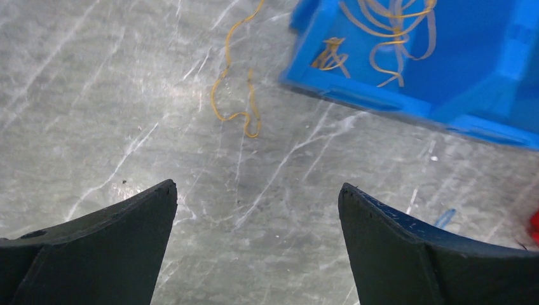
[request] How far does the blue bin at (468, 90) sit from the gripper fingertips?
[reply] 0.192 m
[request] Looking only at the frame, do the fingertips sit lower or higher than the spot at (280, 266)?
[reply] higher
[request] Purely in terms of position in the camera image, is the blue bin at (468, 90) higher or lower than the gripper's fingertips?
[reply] higher
